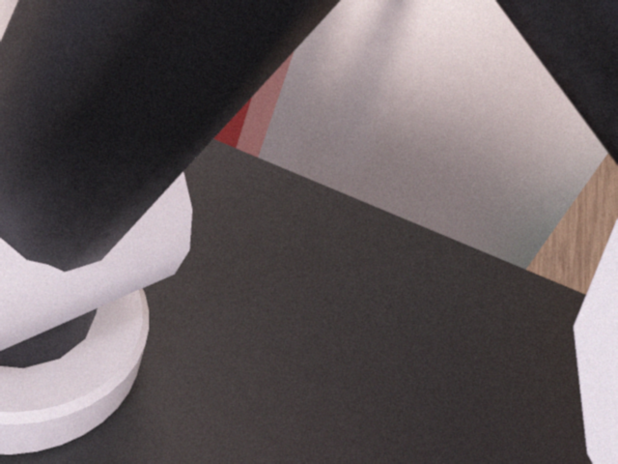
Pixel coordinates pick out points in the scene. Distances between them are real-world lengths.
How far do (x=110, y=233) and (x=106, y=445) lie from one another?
0.495ft

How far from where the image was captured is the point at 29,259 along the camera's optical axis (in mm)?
344

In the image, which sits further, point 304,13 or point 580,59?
point 304,13

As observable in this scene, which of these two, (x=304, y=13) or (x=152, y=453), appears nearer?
(x=304, y=13)

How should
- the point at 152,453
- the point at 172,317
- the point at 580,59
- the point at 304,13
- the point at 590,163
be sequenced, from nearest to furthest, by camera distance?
the point at 580,59, the point at 304,13, the point at 152,453, the point at 172,317, the point at 590,163

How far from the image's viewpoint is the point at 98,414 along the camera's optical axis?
1.417ft

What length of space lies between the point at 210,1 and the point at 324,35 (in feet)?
6.57

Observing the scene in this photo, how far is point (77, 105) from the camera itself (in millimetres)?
258

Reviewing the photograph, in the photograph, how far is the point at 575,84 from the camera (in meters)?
0.15

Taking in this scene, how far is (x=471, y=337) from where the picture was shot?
57.2 centimetres

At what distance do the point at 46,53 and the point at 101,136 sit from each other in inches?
1.18

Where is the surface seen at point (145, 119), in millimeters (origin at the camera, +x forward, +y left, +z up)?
(257, 49, 34)

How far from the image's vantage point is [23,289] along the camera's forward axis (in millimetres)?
348

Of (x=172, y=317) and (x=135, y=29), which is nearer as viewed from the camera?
(x=135, y=29)

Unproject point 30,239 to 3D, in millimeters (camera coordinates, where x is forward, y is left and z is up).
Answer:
(331, 108, -3)

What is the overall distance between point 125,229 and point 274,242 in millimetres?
243

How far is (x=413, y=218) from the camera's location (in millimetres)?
1753

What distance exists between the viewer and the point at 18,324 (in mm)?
357

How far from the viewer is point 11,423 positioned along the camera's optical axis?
39.7cm

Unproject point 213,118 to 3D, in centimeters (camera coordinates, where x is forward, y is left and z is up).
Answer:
(26.7, 3.0, 3.6)

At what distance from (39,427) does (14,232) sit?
12.1cm

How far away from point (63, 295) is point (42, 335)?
0.05m

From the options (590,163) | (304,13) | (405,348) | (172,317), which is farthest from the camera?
(590,163)
